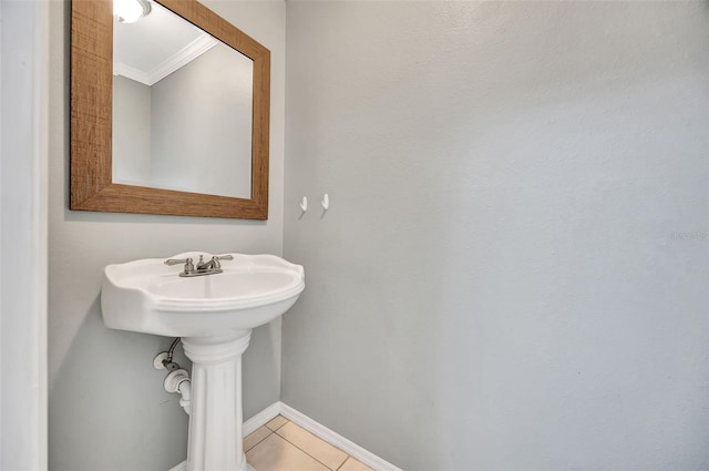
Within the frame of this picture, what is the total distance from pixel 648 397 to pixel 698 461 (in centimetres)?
16

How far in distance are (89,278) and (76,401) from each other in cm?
36

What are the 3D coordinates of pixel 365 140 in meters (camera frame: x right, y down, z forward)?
(0.04, -0.39, 1.08)

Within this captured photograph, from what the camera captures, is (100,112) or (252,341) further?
(252,341)

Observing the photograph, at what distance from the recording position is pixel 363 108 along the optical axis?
1.08 m

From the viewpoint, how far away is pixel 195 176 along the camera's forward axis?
3.39ft

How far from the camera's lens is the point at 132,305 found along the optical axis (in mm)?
679

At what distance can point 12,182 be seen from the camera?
0.46 metres

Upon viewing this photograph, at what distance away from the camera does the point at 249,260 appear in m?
1.14

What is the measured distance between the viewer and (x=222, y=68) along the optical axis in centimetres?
110

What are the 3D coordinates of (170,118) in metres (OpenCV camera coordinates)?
(-0.69, -0.44, 0.97)

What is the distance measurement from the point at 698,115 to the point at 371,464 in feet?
4.98

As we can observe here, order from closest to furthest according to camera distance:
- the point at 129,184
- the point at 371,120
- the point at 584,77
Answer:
the point at 584,77 < the point at 129,184 < the point at 371,120

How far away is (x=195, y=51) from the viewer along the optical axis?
1031mm

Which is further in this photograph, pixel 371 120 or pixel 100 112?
pixel 371 120

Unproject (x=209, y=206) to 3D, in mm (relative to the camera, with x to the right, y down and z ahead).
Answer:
(-588, -117, 1062)

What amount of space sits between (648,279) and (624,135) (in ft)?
1.22

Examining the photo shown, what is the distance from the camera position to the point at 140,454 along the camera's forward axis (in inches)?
35.8

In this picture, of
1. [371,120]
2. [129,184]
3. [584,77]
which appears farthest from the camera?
[371,120]

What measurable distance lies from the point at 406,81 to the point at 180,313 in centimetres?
106

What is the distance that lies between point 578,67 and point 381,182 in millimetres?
655

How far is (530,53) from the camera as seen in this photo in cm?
78
